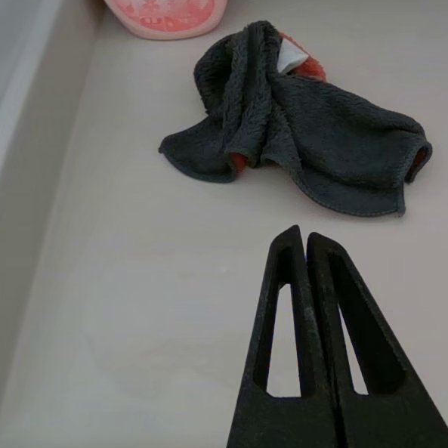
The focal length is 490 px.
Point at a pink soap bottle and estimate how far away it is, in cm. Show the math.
Location: (162, 15)
Edges: (116, 15), (221, 15)
Size in pixels = 221 - 116 = 105 px
Physical size ≈ 8.2 cm
Distance from the camera = focal length × physical size / size in pixels = 490 × 8.2 / 105 = 38.3 cm
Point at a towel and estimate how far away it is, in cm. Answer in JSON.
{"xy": [287, 121], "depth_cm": 31.9}
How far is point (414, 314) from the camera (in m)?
0.285
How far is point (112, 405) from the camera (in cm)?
26.0
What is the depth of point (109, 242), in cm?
31.3
